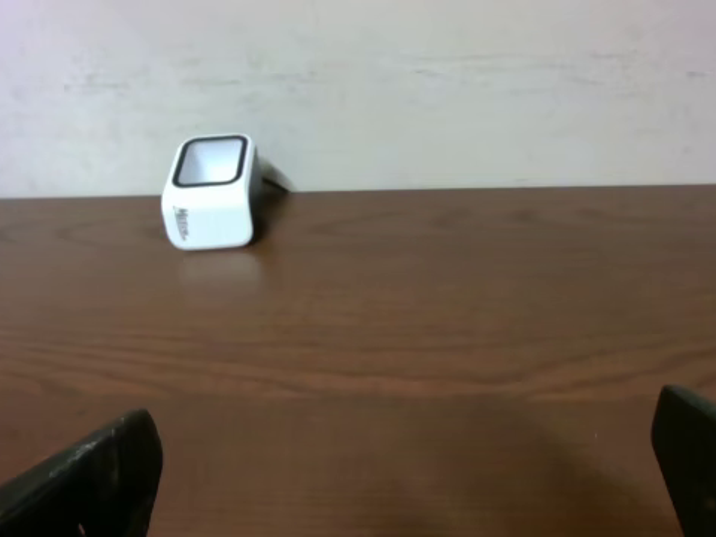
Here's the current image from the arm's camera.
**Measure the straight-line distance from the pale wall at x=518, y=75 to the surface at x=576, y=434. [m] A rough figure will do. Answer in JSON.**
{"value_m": 0.39}

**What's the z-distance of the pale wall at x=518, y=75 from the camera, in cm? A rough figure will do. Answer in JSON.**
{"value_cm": 51}

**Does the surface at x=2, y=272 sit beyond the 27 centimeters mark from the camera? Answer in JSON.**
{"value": true}

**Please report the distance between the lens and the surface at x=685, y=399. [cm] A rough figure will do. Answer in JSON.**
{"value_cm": 8}

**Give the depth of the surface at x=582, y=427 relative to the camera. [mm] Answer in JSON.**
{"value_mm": 281}

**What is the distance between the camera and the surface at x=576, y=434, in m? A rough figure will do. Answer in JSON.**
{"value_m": 0.28}

